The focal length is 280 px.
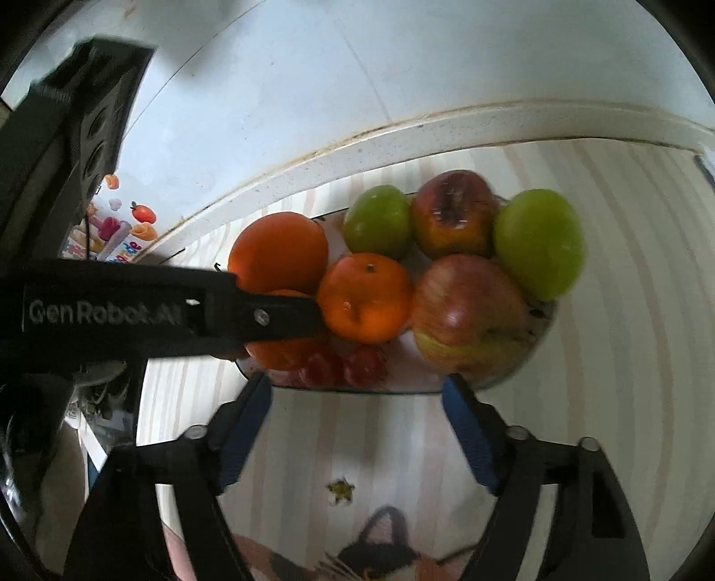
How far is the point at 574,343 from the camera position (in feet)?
0.454

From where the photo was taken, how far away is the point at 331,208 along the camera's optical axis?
0.294m

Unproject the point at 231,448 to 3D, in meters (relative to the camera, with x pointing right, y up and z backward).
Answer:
(-0.039, -0.045, -0.071)

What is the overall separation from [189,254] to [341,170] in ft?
1.045

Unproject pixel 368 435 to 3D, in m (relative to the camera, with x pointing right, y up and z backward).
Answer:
(0.009, -0.092, -0.177)

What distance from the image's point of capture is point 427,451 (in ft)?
0.512

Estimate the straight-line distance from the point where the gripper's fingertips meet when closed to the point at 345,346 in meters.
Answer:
0.046

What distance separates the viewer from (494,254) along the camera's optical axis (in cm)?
14.0

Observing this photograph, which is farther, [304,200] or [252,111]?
[304,200]

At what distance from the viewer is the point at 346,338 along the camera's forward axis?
0.171 m

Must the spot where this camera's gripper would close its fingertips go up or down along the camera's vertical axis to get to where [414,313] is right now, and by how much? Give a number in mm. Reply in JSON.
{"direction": "up", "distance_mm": 31}

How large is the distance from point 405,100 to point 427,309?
8.92 inches

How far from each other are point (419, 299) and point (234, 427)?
100 mm

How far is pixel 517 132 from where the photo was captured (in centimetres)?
21.2

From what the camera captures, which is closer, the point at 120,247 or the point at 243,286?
the point at 243,286

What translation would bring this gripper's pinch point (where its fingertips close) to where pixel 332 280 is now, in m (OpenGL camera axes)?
(-0.015, 0.051, -0.040)

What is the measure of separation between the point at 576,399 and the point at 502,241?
0.368 ft

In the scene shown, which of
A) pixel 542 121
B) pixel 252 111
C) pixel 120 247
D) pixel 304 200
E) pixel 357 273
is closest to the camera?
pixel 357 273

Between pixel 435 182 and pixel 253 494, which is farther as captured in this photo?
pixel 253 494

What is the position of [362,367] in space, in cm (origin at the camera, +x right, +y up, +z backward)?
(0.4, -3.7, -15.9)

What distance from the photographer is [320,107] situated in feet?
0.764

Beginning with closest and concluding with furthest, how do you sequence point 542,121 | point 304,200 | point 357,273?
point 357,273, point 542,121, point 304,200

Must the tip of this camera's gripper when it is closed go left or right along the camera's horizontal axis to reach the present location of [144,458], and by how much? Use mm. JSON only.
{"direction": "left", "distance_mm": 68}

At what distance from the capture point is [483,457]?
0.223 ft

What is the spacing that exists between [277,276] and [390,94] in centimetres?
20.9

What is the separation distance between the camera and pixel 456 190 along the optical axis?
0.473 ft

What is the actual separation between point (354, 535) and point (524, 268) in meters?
0.203
